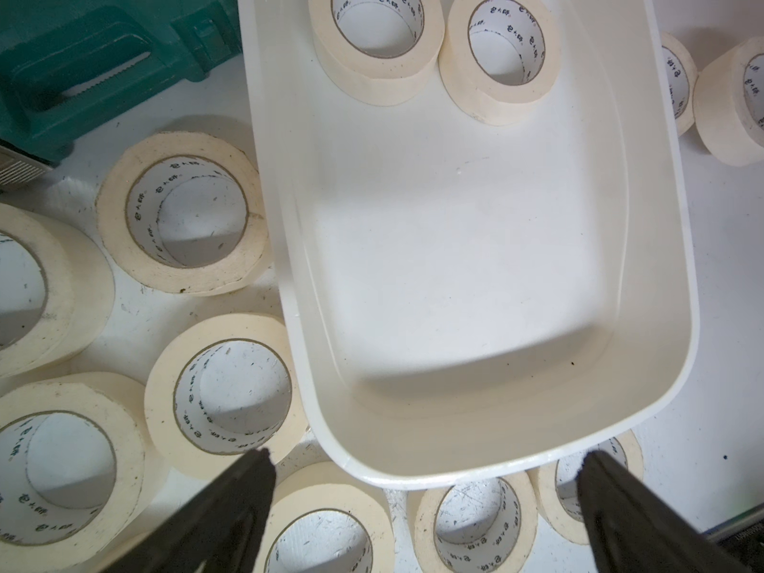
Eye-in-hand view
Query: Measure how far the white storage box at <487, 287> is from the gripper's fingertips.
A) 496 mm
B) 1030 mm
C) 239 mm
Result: C
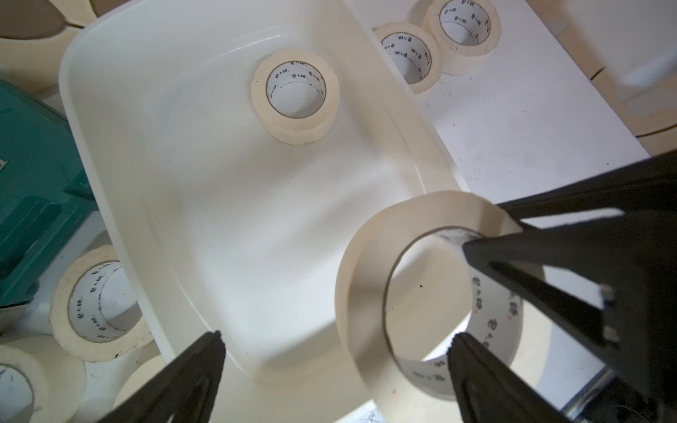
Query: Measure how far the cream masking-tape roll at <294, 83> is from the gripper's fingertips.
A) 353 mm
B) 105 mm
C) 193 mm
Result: A
